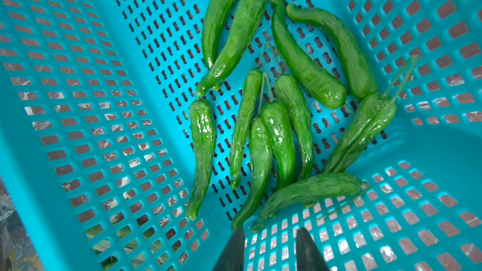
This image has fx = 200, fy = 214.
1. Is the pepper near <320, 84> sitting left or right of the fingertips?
Right
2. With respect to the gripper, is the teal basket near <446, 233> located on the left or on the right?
Right
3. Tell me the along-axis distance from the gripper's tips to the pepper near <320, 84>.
Roughly 8.8 centimeters
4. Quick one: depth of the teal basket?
Roughly 9.6 centimeters
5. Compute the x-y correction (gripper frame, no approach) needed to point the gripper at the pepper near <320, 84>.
Right 3.9 centimeters, up 4.7 centimeters
